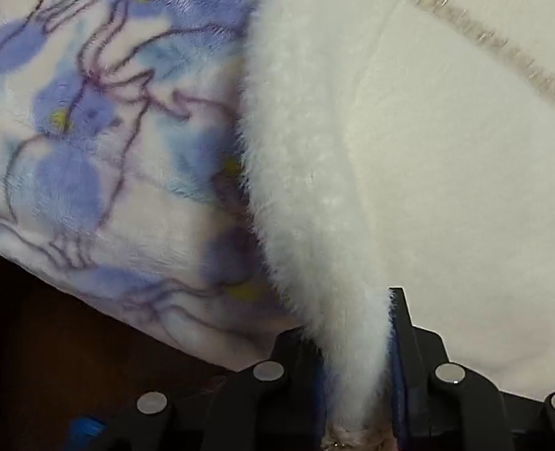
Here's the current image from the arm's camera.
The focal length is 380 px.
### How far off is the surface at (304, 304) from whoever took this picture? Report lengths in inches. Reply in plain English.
It's roughly 4.0 inches from the lens.

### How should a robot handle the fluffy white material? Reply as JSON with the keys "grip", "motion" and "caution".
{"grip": "pinch a fold gently but firmly between the fingers", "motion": "lift and move slowly so the fabric can drape", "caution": "avoid snagging or tugging the pile"}

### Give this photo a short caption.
Gripper holding soft fabric

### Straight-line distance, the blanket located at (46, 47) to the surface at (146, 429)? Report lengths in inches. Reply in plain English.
Close to 7.5 inches.

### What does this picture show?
A black gripper is pinching a fold of fluffy white fabric, with purple and blue floral-patterned fabric on the left and plain cream fabric on the right.

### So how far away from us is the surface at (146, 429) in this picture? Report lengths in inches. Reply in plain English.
Roughly 2.6 inches.

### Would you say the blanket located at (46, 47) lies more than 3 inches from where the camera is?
yep

